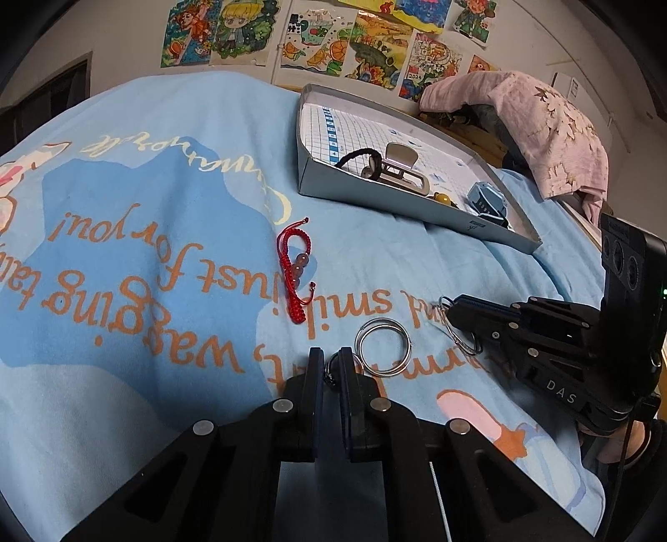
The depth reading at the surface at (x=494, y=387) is 11.8 centimetres.
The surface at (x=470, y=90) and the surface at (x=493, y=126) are 16.0 centimetres apart.
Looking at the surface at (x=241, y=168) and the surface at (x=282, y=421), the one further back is the surface at (x=241, y=168).
